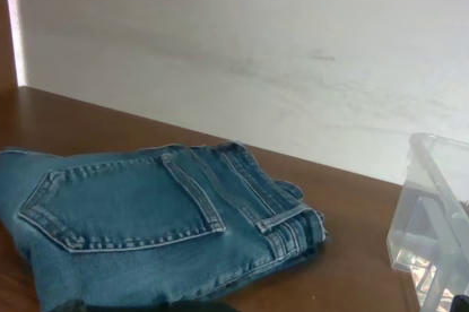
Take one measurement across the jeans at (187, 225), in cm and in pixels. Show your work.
Real size ≈ 26.5 cm
Edge pixels: (8, 230), (322, 222)
Apparent size = √((322 − 8)² + (230 − 222)²) = 314 px
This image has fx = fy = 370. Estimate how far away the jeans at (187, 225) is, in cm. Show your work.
Distance = focal length × real size ÷ apparent size = 370 × 26.5 ÷ 314 = 31.2 cm
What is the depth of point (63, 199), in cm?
30.6
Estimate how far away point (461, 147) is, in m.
0.417
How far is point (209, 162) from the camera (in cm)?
43.9
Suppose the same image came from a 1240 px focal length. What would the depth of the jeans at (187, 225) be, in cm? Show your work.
Distance = focal length × real size ÷ apparent size = 1240 × 26.5 ÷ 314 = 104.6 cm
